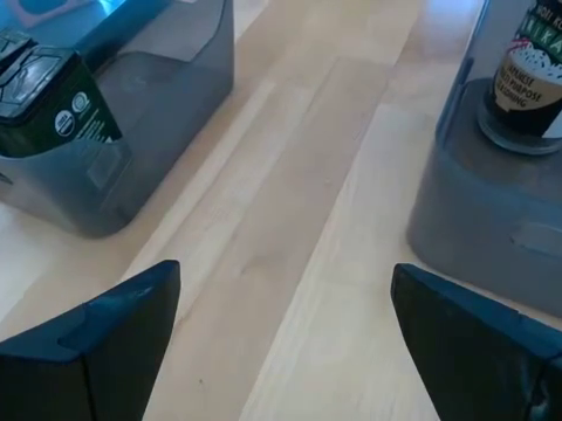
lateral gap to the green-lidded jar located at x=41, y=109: Left: 11cm
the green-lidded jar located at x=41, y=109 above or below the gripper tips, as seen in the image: Above
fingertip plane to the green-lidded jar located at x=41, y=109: 10cm
